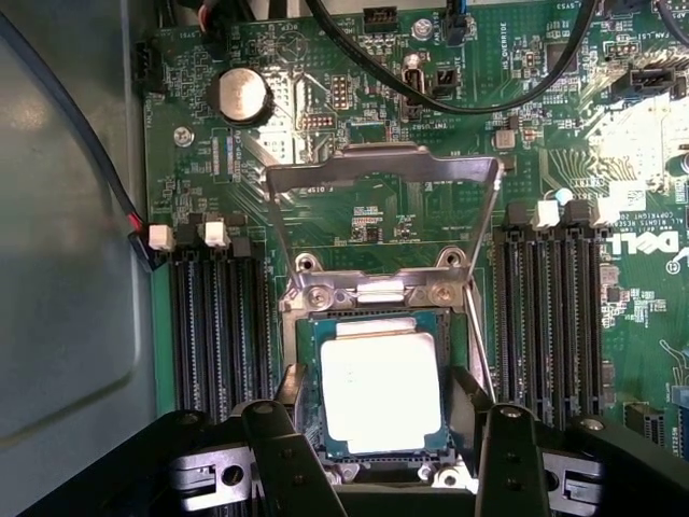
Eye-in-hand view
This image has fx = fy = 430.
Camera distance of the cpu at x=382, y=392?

Depth: 0.147 meters.

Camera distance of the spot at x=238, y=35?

Depth: 0.165 meters.

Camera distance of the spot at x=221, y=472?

Depth: 0.091 meters.

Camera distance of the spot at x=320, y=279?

Depth: 0.160 meters.

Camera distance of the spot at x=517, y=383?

Depth: 0.159 meters.

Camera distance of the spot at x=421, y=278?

Depth: 0.157 meters.

